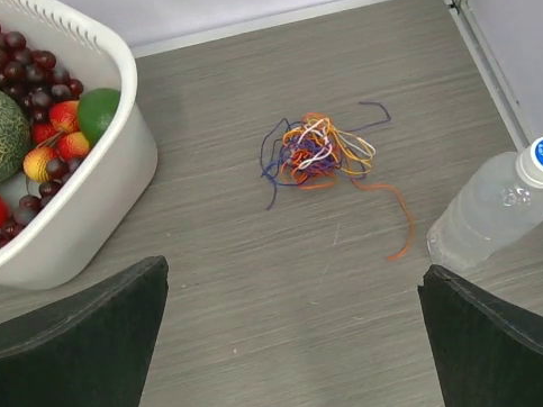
(1) Approach-axis distance from fingertips to the tub at pixel x=107, y=177, please. Report lengths in mm. Reply in plain English.
Solution: The along-axis distance from the fingertips to the tub at pixel x=107, y=177 works out to 213 mm.
(2) Figure out whether the bottle at pixel x=495, y=209 lies left or right of the hand. Reply in plain English.
Solution: For alignment with the bottle at pixel x=495, y=209, the direction of travel is right.
(3) I need to line up with the tub at pixel x=107, y=177. How far sideways (mm)? Reply in plain English.
Solution: For the fingers to line up with the tub at pixel x=107, y=177, the hand should shift 179 mm left.
